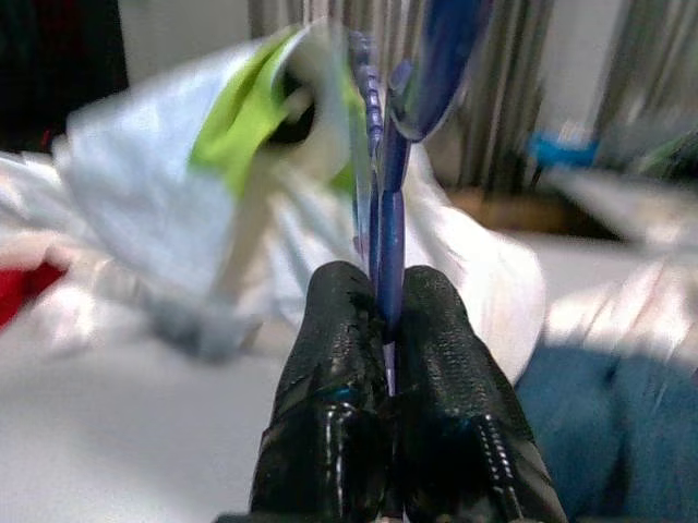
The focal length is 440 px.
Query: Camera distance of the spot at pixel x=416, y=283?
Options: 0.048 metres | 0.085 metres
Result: 0.085 metres
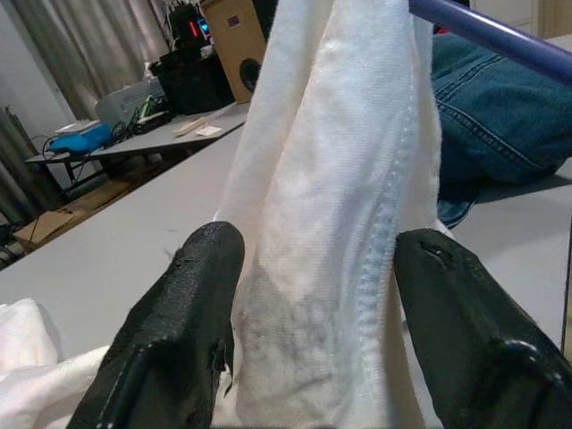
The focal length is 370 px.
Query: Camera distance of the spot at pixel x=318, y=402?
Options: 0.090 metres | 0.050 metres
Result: 0.090 metres
